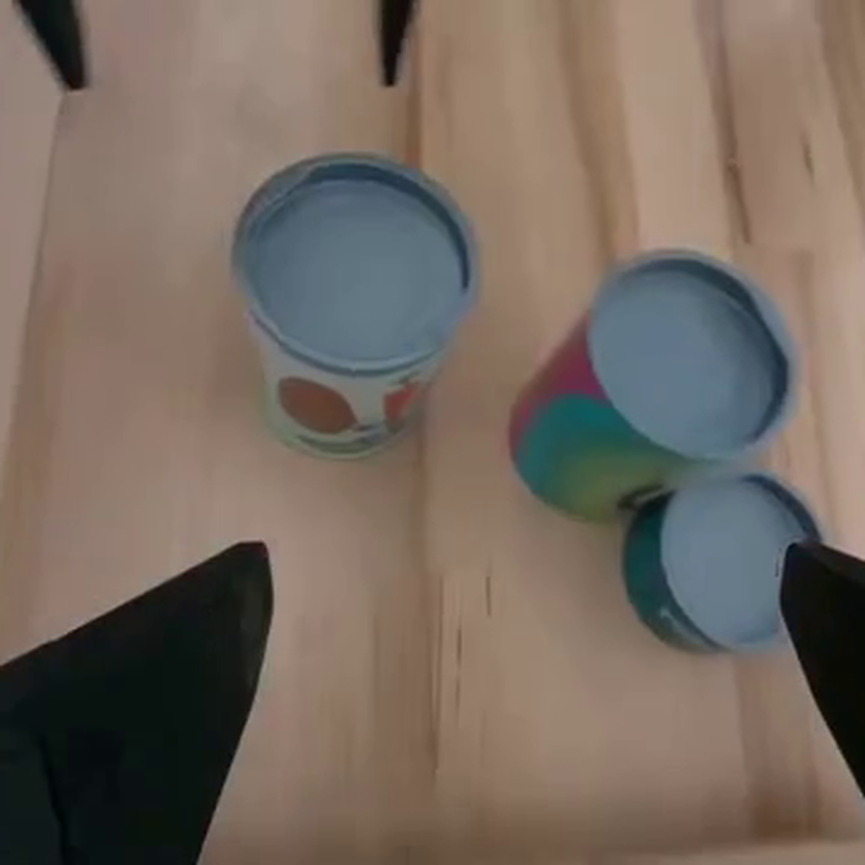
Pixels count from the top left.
If you average the pixel positions of the round grey lid near (x=736, y=517) and the can near (x=356, y=243), is the result to the right or left of the round grey lid near (x=736, y=517)?
Options: right | left

left

From the wrist camera's view, which side of the can near (x=356, y=243) faces away from the gripper: right or left?
Options: right | left

left

If the photo is cropped starting at the lower edge, would the can near (x=356, y=243) be removed before the round grey lid near (x=736, y=517)?
Options: no | yes

no

Coming at the round grey lid near (x=736, y=517) from the side nearest the gripper: is that from the right or left in the image?
Options: left | right

left

